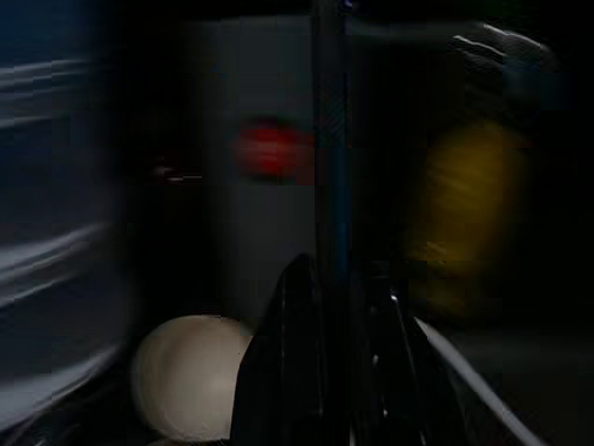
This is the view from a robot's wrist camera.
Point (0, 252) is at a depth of 28 centimeters.
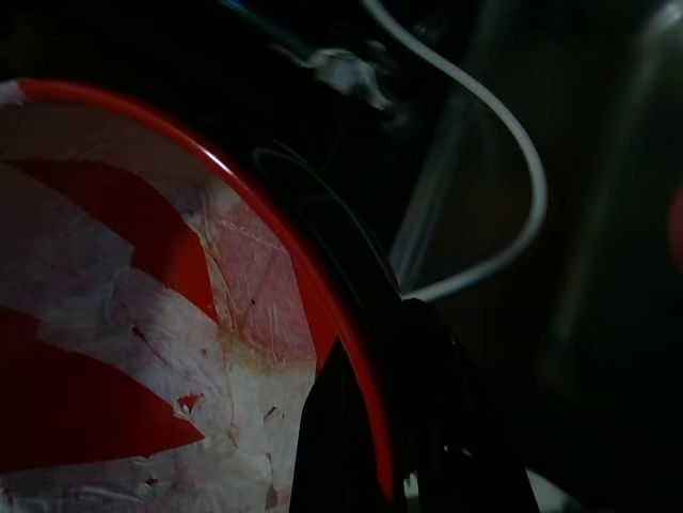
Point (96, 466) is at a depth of 14 centimeters.
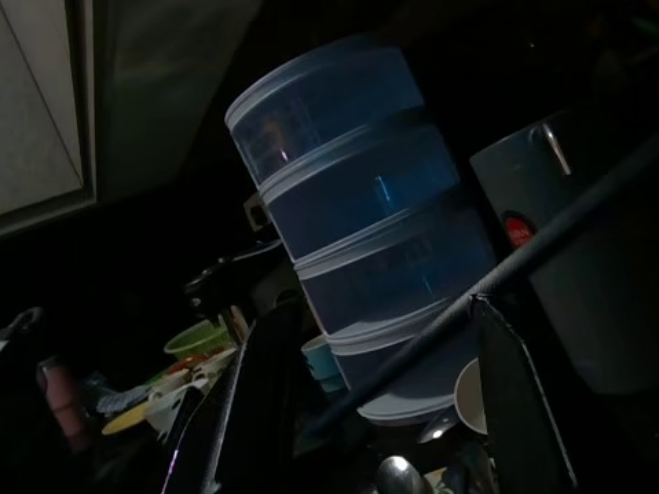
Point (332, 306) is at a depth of 64 centimeters.
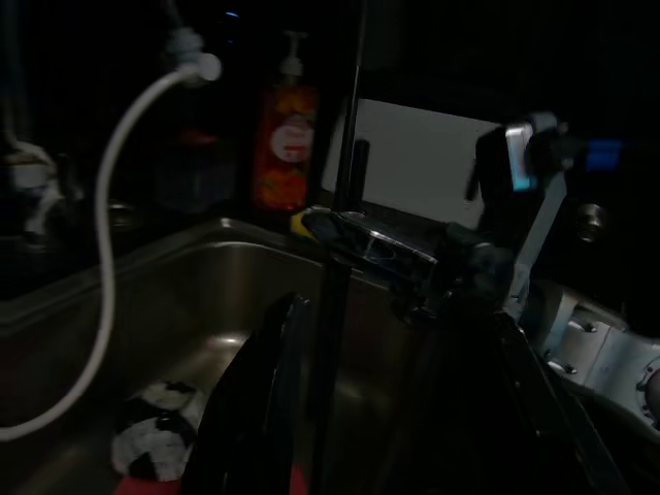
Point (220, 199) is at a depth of 67 centimeters.
